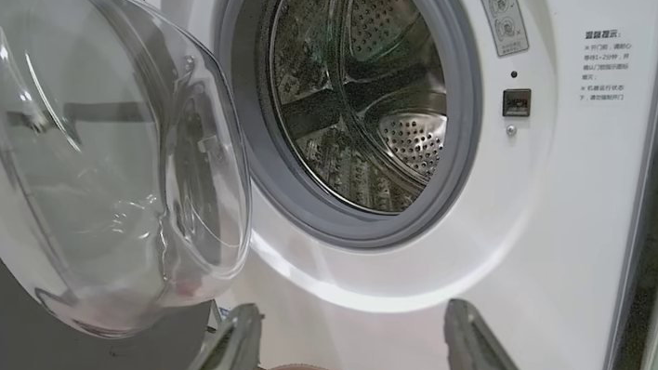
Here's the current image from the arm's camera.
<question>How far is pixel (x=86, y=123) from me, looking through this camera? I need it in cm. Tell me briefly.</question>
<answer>It's about 32.0 cm away.</answer>
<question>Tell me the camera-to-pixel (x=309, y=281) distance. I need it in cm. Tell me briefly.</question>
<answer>The camera is 62.7 cm from pixel (x=309, y=281).</answer>
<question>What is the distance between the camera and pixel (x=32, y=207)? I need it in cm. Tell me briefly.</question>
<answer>Roughly 29.3 cm from the viewpoint.</answer>
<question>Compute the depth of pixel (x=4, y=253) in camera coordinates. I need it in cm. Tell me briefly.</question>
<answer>28.2 cm from the camera.</answer>
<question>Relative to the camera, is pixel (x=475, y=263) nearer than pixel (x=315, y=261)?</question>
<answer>yes</answer>
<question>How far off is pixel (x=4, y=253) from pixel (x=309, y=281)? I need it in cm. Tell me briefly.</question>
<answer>I get 39.7 cm.</answer>
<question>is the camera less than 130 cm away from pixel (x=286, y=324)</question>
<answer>yes</answer>
